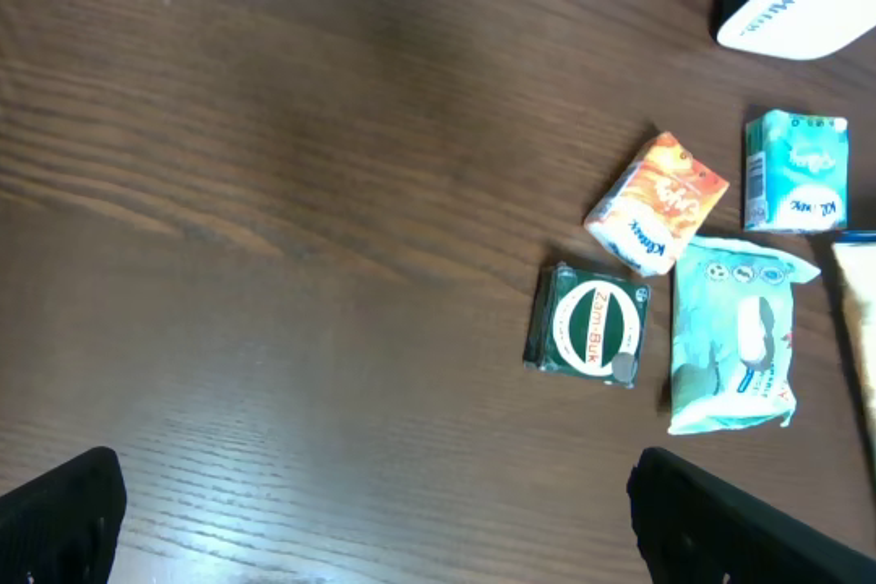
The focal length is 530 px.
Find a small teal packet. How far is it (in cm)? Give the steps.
Position in the image: (795, 188)
Opposite edges: (795, 231), (798, 114)
Apparent size = sqrt((798 - 795)**2 + (231 - 114)**2) = 117 px
Actual size ~ 7.4 cm
Distance from the camera = focal length * actual size / apparent size = 530 * 7.4 / 117 = 33.5 cm
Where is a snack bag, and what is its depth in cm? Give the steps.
Position in the image: (734, 274)
Opposite edges: (739, 427), (748, 244)
Apparent size = sqrt((748 - 739)**2 + (427 - 244)**2) = 183 px
Actual size ~ 11.3 cm
Distance from the camera = focal length * actual size / apparent size = 530 * 11.3 / 183 = 32.7 cm
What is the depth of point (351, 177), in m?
0.322
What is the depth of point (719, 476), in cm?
34.4
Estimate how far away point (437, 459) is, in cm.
32.0
